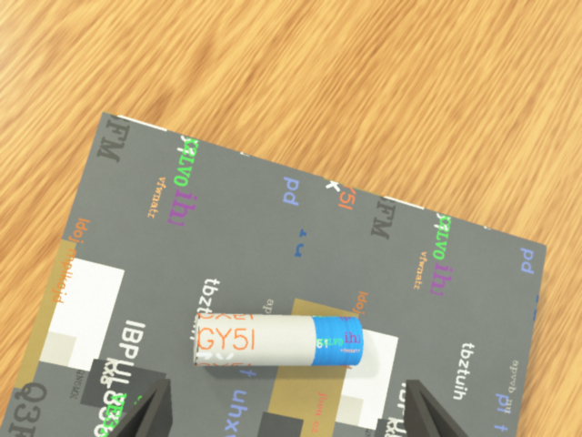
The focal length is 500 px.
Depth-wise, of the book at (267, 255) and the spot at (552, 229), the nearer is the book at (267, 255).
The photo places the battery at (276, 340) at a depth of twenty centimetres.
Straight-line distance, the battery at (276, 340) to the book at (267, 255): four centimetres.
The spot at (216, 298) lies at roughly twenty-two centimetres from the camera.
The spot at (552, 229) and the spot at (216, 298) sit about twenty centimetres from each other.
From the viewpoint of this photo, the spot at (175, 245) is twenty-two centimetres away.
